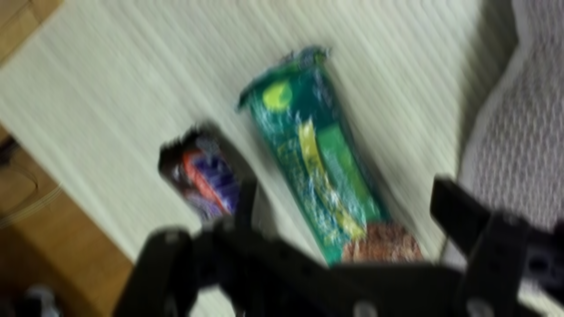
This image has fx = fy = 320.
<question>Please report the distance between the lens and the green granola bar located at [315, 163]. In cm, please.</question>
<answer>Around 15.6 cm</answer>
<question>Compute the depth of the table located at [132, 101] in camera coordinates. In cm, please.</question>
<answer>Around 17.8 cm</answer>
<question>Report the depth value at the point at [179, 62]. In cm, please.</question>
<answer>Around 17.1 cm</answer>
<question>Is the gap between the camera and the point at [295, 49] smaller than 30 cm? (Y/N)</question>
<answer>Y</answer>
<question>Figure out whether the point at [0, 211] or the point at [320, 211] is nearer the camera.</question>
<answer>The point at [320, 211]</answer>
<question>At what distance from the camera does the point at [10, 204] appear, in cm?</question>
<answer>Around 103.8 cm</answer>
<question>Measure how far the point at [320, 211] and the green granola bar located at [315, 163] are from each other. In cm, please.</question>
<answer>Around 2.6 cm</answer>
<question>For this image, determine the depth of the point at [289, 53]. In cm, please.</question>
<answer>Around 16.6 cm</answer>
